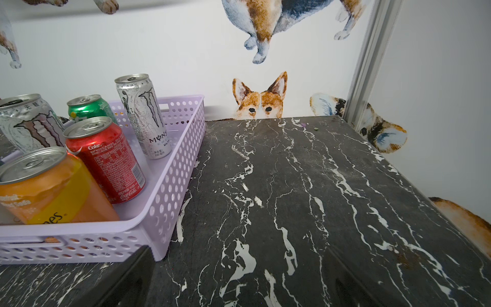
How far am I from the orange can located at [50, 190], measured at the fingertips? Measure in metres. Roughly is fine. 0.19 metres in a straight line.
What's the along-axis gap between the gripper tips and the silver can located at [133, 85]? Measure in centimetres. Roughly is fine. About 24 centimetres along the axis.
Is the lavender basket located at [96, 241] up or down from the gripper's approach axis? Move the gripper down.
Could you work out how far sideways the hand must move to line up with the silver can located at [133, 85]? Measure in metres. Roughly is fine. Approximately 0.17 metres to the left.
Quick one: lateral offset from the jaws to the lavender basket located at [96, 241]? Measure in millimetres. Close to 138 millimetres to the left.
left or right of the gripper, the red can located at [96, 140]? The red can located at [96, 140]? left.
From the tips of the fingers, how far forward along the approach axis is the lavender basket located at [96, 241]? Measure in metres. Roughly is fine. 0.05 metres forward.
